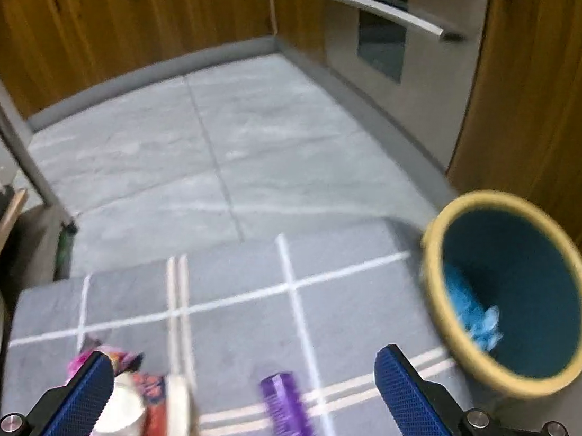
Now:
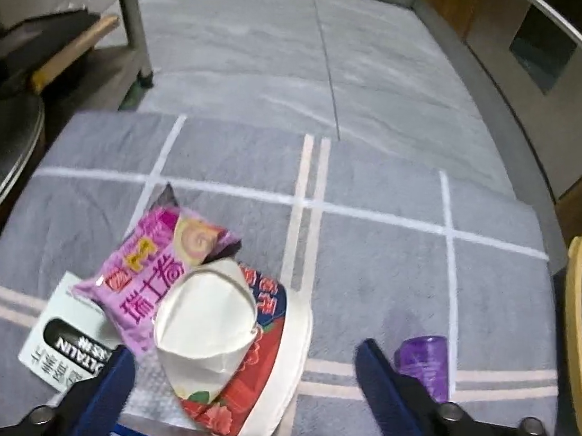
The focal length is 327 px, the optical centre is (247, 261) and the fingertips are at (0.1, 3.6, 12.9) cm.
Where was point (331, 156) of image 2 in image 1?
[188, 268]
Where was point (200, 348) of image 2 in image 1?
[115, 426]
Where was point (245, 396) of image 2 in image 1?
out of view
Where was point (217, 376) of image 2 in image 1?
out of view
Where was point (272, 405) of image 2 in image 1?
out of view
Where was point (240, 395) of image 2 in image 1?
out of view
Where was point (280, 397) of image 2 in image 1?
out of view
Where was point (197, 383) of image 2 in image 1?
out of view
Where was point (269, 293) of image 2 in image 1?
[155, 384]
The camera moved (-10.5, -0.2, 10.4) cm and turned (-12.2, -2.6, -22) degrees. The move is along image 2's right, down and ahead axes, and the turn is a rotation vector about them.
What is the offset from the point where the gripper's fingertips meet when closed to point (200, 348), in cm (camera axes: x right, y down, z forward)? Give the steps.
In image 1: (115, 426)
Lens distortion: too large to triangulate
Estimated depth ≈ 14.0 cm
Right of the camera ≈ -2.0 cm
Down from the camera ≈ 3.9 cm
Offset = (right, down, depth) - fingertips = (-2.0, 3.9, 14.0) - (0.1, 3.6, 12.9) = (-2.1, 0.3, 1.1) cm
Between the fingers? maybe
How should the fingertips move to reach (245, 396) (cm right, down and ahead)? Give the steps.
In image 1: out of view, so can't triangulate
Estimated depth ≈ 15.4 cm
Right of the camera ≈ -0.1 cm
Down from the camera ≈ 6.8 cm
Offset = (right, down, depth) - fingertips = (-0.1, 6.8, 15.4) - (0.1, 3.6, 12.9) = (-0.2, 3.2, 2.5) cm
Between the fingers? no
